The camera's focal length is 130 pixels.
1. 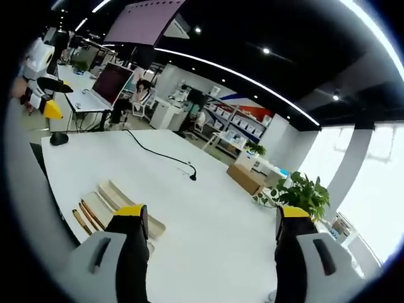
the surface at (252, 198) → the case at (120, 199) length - 78.7 centimeters
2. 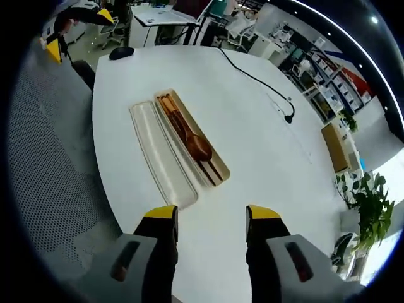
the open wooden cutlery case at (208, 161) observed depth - 25.1 centimeters
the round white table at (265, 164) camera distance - 31.2 centimeters
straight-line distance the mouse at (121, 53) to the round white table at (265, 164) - 60.0 centimeters
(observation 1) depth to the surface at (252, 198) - 82.9 centimeters
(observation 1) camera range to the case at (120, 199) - 31.5 centimeters
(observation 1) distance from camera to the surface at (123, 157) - 51.5 centimeters
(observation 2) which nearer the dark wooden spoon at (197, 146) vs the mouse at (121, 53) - the dark wooden spoon
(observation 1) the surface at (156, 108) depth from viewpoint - 375.6 centimeters
